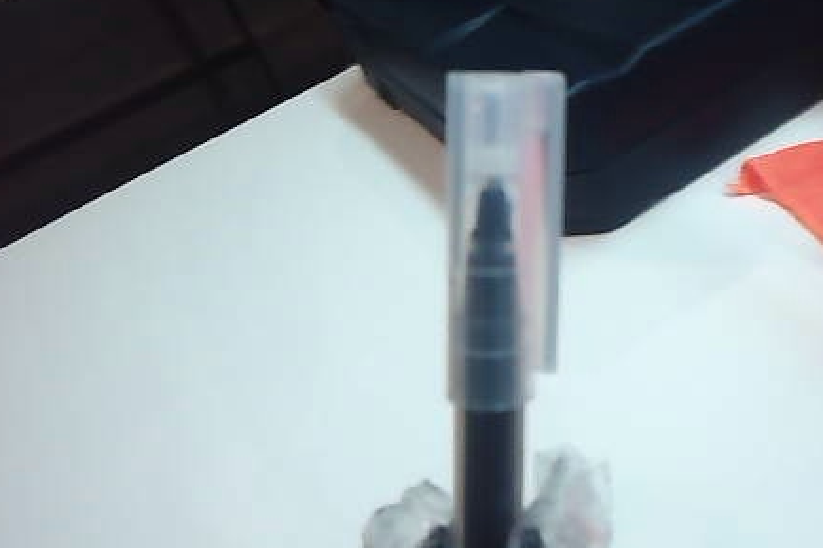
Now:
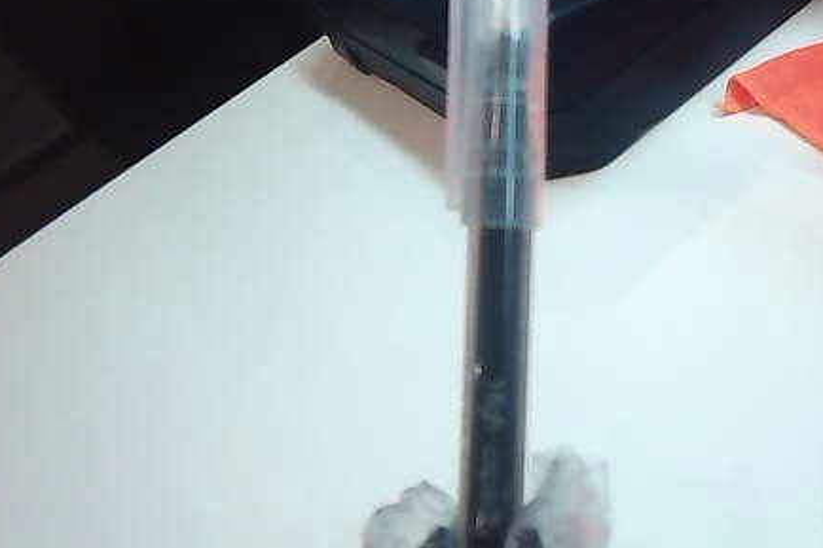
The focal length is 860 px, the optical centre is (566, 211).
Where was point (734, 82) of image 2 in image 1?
[748, 165]
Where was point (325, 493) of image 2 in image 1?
[309, 521]
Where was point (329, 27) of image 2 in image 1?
[363, 60]
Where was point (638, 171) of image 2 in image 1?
[646, 240]
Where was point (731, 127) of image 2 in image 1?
[740, 208]
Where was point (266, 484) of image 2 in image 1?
[252, 504]
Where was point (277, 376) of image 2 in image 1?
[274, 398]
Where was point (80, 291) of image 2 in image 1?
[87, 287]
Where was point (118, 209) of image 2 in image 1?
[133, 210]
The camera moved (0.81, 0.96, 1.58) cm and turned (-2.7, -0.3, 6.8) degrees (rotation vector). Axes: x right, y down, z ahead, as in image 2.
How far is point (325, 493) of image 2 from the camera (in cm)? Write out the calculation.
In image 1: (309, 521)
Lens distortion: small
Corrected for the turn = (309, 521) rotated by (2.7, 0.3, -6.8) degrees = (353, 503)
Shift in x = 353 - 325 = 28 px
Pixels from centre = 353 - 566 = -213 px
Depth = (focal length * move right - pixels from centre * move ahead) / shift = (860 * 0.81 - (-213) * 1.58) / 28 = (696.6 - (-336.54)) / 28 = 1033.14 / 28 = 36.9 cm
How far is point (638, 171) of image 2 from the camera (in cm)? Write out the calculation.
In image 1: (646, 240)
Lens distortion: small
Corrected for the turn = (646, 240) rotated by (2.7, 0.3, -6.8) degrees = (651, 190)
Shift in y = 190 - 171 = 19 px
Pixels from centre = 190 - 211 = -21 px
Depth = (focal length * move down - pixels from centre * move ahead) / shift = (860 * 0.96 - (-21) * 1.58) / 19 = (825.6 - (-33.18)) / 19 = 858.78 / 19 = 45.2 cm
